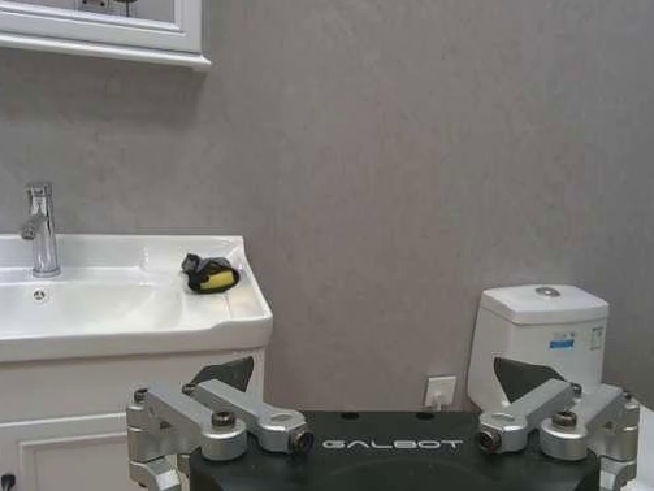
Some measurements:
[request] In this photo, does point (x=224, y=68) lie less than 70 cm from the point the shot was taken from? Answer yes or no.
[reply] no
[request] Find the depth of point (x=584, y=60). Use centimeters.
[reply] Looks like 137.9 cm.
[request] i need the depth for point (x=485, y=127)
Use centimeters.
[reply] 134.3 cm, roughly.
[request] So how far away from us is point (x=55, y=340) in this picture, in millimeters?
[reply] Around 710 mm.
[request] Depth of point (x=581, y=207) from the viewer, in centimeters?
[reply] About 148.4 cm.
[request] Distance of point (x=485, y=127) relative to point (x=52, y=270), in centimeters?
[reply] Approximately 109.2 cm.
